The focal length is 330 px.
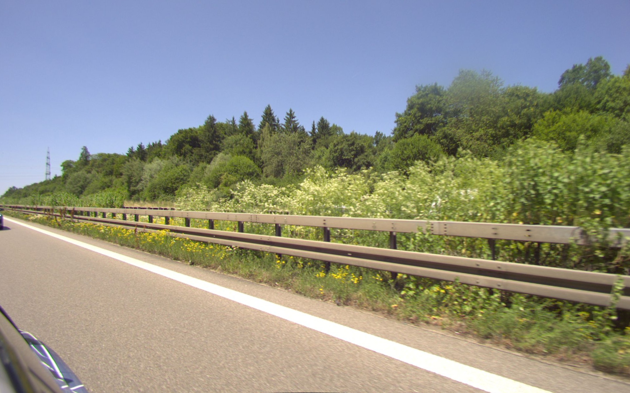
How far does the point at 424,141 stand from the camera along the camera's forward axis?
115 ft

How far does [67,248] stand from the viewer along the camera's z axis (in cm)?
1017

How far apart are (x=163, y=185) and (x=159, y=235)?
7540 cm

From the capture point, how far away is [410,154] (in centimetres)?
3439

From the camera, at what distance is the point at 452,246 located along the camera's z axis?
17.0ft

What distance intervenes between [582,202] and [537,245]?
2.31 feet

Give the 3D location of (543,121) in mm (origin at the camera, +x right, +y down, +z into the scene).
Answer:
(24274, -7449, 34036)

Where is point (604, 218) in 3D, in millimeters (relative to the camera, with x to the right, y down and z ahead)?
(2923, 228, 3252)

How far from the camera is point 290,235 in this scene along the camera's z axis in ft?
27.8

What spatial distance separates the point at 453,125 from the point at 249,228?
3789 cm

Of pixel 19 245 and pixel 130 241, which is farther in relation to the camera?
pixel 19 245

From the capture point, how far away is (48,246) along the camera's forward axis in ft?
35.6

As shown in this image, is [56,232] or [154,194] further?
[154,194]

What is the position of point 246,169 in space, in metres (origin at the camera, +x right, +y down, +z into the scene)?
(-12.27, -4.87, 63.68)

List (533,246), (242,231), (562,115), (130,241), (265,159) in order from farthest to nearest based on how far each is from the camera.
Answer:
(265,159), (562,115), (130,241), (242,231), (533,246)

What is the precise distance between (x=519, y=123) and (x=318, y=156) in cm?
4141

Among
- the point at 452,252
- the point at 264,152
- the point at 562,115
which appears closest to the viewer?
the point at 452,252

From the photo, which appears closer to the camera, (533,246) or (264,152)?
(533,246)

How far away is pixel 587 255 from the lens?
3838mm

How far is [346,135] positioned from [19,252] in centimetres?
4843

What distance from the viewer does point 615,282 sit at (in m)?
2.96

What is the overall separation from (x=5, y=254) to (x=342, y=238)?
953cm

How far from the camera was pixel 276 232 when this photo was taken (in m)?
7.73
